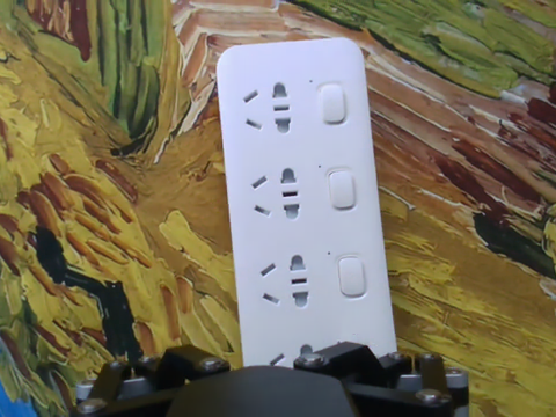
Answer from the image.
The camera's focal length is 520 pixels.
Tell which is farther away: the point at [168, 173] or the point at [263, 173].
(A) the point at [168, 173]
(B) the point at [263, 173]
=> (A)
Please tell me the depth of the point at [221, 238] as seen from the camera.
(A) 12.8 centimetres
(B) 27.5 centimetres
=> (B)
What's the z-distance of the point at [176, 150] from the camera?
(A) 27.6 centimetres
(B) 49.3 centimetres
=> (A)
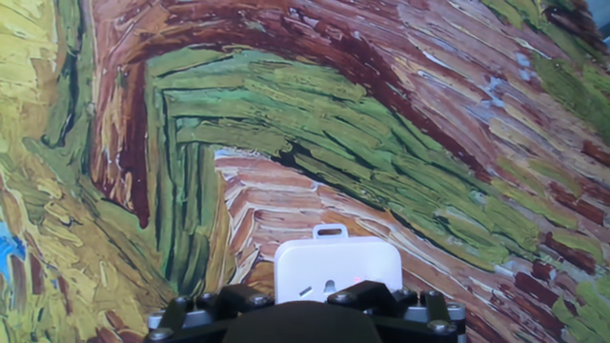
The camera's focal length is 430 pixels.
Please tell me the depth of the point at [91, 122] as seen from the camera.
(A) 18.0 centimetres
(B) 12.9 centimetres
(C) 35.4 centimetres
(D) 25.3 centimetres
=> (D)
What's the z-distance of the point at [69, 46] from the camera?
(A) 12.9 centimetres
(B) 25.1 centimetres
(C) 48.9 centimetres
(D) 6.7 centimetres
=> (B)
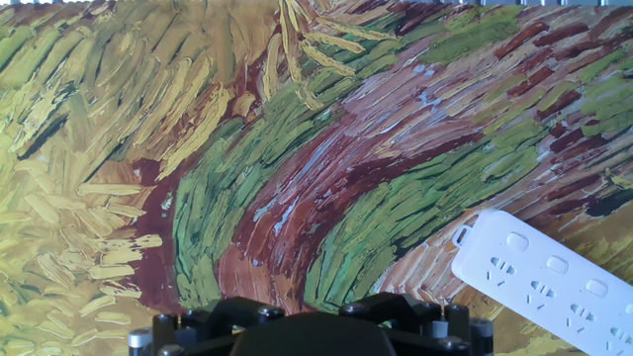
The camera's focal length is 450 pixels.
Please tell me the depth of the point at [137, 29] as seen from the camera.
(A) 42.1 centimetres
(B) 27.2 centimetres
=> (A)
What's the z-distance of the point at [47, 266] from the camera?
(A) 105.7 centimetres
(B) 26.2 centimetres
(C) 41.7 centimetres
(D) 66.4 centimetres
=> (C)
